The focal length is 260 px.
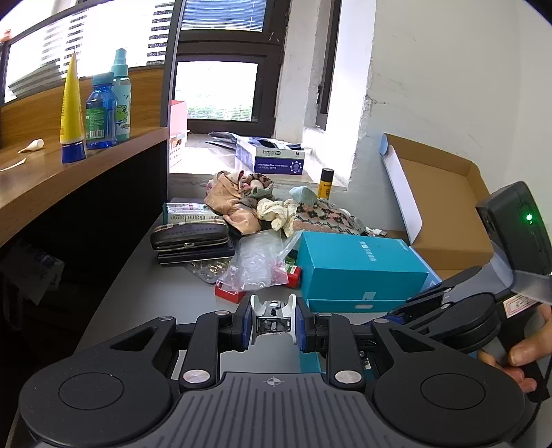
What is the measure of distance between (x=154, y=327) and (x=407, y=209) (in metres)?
0.473

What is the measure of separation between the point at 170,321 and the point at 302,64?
1.350 m

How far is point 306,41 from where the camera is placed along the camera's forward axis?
1.004 meters

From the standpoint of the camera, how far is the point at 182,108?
587mm

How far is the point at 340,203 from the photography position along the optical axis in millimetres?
612

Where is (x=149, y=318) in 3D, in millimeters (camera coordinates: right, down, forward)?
(-136, 86, 253)

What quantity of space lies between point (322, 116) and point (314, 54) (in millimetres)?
345

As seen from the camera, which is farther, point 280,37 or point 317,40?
point 280,37

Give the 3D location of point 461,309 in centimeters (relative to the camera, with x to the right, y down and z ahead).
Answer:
(12.1, 4.4, 13.0)

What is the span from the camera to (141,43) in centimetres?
36.2

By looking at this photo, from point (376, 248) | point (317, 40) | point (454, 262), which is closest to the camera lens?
point (376, 248)

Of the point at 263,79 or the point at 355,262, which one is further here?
the point at 263,79

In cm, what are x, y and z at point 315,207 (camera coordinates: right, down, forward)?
(6.6, -5.2, 41.1)

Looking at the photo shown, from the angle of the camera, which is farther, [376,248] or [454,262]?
[454,262]

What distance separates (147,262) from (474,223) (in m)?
0.704

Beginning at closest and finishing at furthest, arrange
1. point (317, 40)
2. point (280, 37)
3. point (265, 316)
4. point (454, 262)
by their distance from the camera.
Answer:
point (265, 316)
point (454, 262)
point (317, 40)
point (280, 37)

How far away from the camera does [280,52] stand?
1121 mm

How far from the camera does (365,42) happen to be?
17.95 inches

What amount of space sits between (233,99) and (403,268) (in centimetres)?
132.8

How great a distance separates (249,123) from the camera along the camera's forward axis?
1.313 m

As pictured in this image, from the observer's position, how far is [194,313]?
0.273m

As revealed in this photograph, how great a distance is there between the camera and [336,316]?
99 mm

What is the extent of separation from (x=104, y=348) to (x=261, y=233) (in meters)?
0.341
